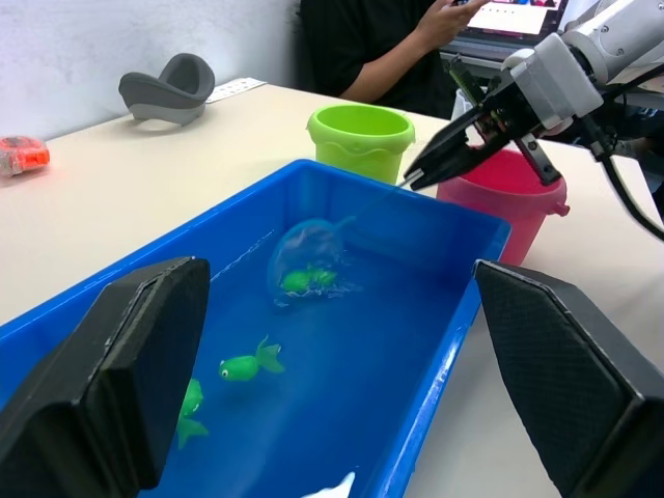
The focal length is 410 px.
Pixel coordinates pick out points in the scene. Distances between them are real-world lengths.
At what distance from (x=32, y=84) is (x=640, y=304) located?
31.30 inches

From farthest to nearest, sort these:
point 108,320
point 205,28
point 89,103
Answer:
point 205,28, point 89,103, point 108,320

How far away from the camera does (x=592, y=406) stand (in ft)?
0.202

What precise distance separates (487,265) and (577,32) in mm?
250

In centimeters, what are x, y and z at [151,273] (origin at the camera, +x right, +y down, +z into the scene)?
(-3.4, 0.5, 7.8)

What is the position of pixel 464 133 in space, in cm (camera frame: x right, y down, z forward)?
(9.9, -8.2, 29.3)

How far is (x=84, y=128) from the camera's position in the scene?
2.186 ft

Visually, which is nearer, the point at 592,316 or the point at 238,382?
the point at 592,316

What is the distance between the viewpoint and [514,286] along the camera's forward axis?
0.272 feet

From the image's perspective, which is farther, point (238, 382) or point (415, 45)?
point (415, 45)

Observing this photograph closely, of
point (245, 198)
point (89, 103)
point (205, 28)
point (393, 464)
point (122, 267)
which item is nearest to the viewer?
point (393, 464)

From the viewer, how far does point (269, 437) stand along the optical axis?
22.9 cm

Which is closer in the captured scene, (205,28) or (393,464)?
(393,464)

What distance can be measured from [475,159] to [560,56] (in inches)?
3.22

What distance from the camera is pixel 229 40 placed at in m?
0.899

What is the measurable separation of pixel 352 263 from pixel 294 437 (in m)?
0.176

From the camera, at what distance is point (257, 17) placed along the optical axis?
96.3 cm

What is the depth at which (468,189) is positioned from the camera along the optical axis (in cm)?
32.6

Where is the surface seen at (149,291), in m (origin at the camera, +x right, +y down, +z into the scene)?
(-0.031, 0.008, 0.071)

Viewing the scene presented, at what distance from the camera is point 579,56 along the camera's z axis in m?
0.261

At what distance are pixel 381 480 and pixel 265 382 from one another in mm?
126

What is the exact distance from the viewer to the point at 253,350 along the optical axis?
277 millimetres

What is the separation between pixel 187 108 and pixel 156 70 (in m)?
0.170
